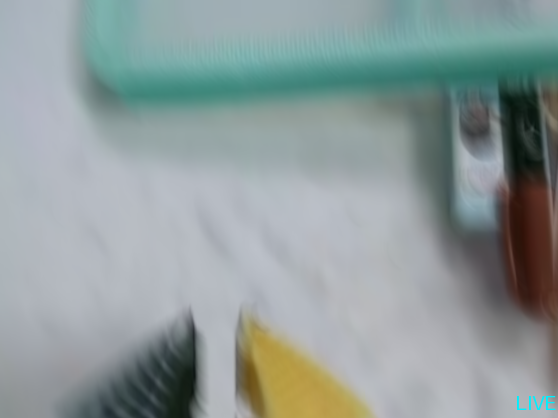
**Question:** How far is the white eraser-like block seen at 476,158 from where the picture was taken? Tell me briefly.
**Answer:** Its depth is about 17.7 cm.

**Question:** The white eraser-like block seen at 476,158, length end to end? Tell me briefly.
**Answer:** It comes to about 4.6 cm.

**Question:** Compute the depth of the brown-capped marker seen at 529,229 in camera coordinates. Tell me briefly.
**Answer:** The brown-capped marker seen at 529,229 sits about 16.4 cm away.

